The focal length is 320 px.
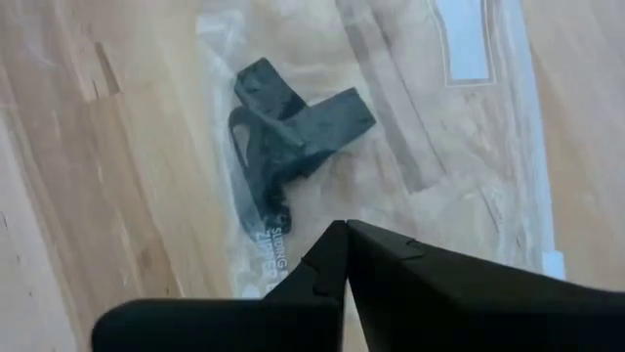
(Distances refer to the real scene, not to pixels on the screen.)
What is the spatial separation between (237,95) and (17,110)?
110 millimetres

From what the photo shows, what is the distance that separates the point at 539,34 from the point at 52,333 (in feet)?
0.92

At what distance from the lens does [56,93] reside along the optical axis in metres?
0.16

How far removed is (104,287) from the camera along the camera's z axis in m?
0.15

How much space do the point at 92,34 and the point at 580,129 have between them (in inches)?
9.90

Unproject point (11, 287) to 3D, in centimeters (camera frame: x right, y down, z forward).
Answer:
(-14.3, 5.2, 14.9)

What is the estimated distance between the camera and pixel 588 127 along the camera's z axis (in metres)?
0.16

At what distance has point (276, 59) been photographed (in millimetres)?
159

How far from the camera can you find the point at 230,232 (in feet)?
0.50

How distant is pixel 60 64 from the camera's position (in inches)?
6.19

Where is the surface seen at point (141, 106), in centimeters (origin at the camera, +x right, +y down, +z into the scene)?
(-8.6, -3.6, 15.6)

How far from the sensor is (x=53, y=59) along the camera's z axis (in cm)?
15.7

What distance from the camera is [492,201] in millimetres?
155

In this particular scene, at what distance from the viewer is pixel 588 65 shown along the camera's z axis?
161mm

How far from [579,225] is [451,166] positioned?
0.07 meters

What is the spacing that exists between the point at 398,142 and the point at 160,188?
119 mm

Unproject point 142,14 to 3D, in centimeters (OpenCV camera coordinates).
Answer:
(-8.8, -8.3, 16.0)

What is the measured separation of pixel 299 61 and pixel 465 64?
8.4 cm
